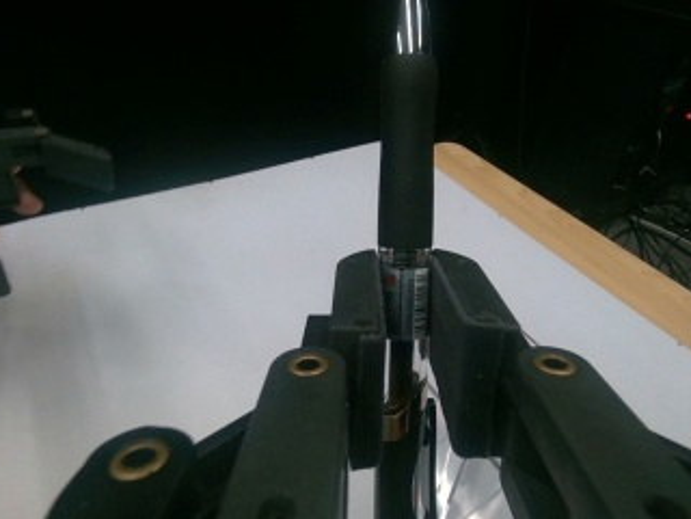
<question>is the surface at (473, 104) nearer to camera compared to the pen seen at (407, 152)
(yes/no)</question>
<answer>No.</answer>
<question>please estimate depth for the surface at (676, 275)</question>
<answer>Estimated at 154.4 cm.</answer>
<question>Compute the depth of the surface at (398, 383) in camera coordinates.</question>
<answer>It's about 9.3 cm away.</answer>
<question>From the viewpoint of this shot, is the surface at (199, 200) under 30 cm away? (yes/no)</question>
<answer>No.</answer>
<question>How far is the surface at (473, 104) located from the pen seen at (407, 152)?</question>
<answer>139.7 cm</answer>
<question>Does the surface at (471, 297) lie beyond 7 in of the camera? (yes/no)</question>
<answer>No.</answer>
